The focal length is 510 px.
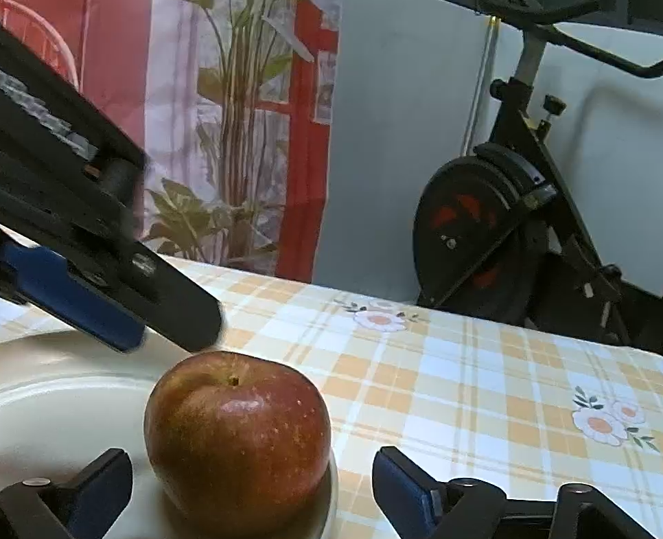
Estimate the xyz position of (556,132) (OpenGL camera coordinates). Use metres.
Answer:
(0.646, 0.399, -1.330)

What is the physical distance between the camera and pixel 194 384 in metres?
0.153

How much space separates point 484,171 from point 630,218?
0.399 metres

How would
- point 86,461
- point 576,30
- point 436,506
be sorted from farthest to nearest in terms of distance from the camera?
point 576,30, point 86,461, point 436,506

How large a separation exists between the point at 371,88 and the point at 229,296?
3.897 feet

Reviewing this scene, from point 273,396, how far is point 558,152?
140.9 cm

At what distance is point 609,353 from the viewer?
37.4 centimetres

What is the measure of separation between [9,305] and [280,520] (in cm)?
27.1

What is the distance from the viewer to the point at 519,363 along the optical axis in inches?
13.01

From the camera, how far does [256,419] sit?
14.3cm

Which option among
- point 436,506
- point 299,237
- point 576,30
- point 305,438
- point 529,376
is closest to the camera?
point 436,506

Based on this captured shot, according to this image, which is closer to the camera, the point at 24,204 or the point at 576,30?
the point at 24,204

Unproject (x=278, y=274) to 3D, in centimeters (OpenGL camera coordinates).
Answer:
(-10.7, -1.1, -104.3)

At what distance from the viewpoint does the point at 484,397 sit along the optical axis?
0.931ft

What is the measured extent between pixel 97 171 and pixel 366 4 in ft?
4.725

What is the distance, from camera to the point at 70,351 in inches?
9.05

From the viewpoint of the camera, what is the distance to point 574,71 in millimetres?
1241

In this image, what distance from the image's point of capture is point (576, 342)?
384 mm

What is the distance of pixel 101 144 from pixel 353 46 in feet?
4.630

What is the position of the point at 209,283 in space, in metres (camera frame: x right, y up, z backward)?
(-0.095, -0.010, -0.393)

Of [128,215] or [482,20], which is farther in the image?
[482,20]

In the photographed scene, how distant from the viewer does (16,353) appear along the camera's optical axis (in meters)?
0.216

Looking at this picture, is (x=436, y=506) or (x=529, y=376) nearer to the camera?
(x=436, y=506)
